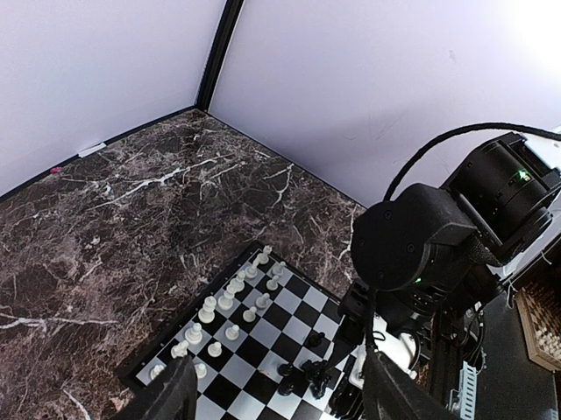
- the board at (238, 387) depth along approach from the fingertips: 12 centimetres
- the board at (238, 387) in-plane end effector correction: Left by 4 centimetres / down by 21 centimetres
